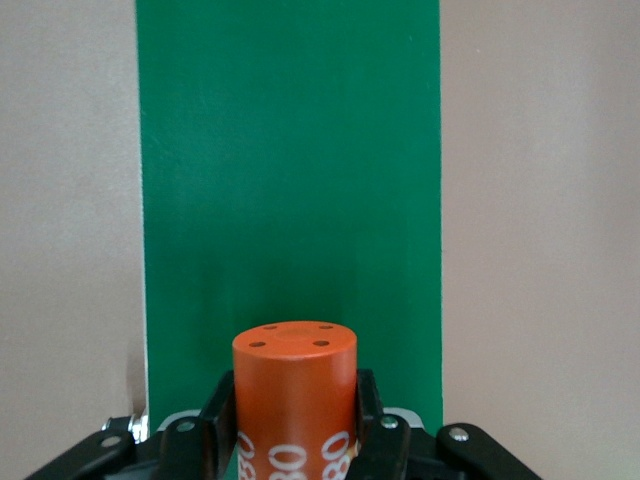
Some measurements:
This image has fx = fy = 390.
Query: Camera distance of the surface at (226, 157) in millimeters?
Result: 179
Query: Do you think the surface at (554, 433) or the surface at (158, 306) is closer to the camera?
Result: surface at (158, 306)
Query: Is the surface at (132, 201) less than 500 millimeters away from where the picture was taken? Yes or no?
Result: Yes
Query: How far off is the surface at (456, 178) from the surface at (96, 62) in millimeters?
Result: 254
Query: The surface at (324, 281) is it farther from camera than the surface at (456, 178)? Yes or no?
Result: No
Query: The surface at (96, 62) — depth in millimeters?
Result: 231
Query: Between the surface at (554, 433) and the surface at (324, 281), how far is it in millimeters?
Result: 273
Query: I want to know how far the surface at (158, 306) is from the surface at (132, 201). Give it in millimeters.
Result: 92
